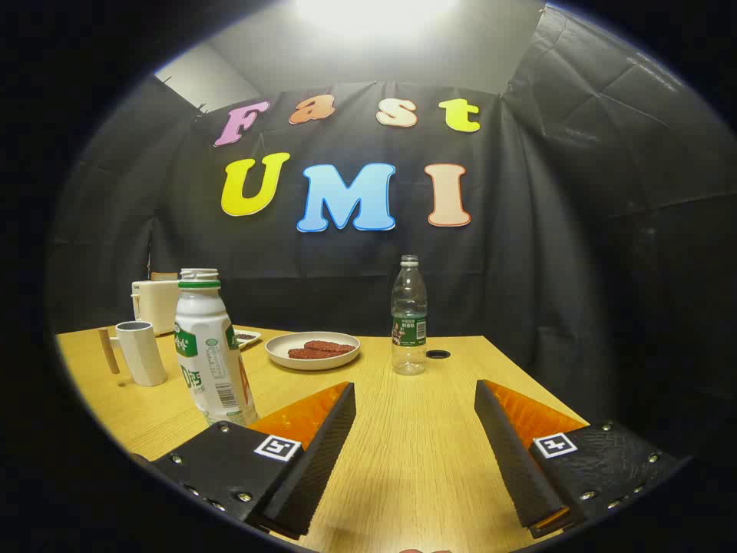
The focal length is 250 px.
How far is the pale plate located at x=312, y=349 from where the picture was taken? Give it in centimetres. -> ~52.7 centimetres.
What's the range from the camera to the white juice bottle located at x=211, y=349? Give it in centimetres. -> ~15.9 centimetres.
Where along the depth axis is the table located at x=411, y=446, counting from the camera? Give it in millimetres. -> ~197 millimetres.
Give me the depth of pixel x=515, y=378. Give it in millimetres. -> ~327 millimetres.
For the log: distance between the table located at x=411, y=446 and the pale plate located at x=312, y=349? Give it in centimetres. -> ~36.8 centimetres.
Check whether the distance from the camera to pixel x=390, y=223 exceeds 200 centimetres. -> Nope.
